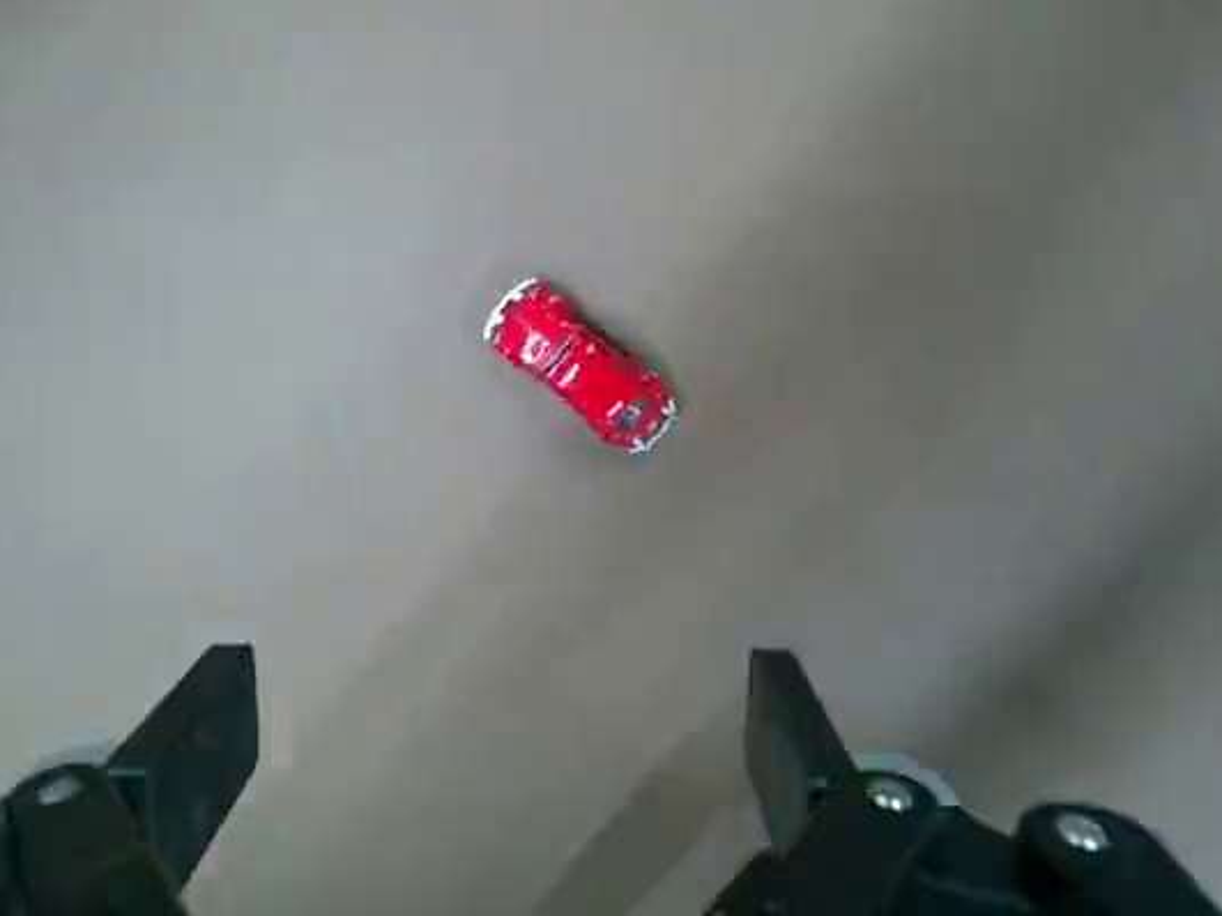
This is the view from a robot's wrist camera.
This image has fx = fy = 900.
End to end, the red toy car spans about 11.7 cm.
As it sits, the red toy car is 3.1 cm tall.
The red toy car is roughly 3.9 cm across.
